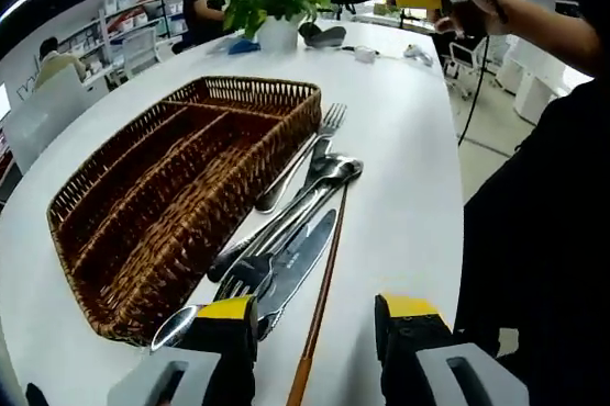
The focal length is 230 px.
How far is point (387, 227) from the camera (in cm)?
20.0
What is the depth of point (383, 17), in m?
2.513
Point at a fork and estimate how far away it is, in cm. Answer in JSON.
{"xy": [265, 204], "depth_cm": 21.8}
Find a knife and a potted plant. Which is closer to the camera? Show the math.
Knife: pixel (299, 258), depth ≈ 18.3 cm
Potted plant: pixel (272, 3), depth ≈ 48.1 cm
Depths: 18.3 < 48.1
Closer: knife
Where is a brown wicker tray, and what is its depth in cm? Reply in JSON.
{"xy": [150, 209], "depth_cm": 19.4}
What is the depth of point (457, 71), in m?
2.106
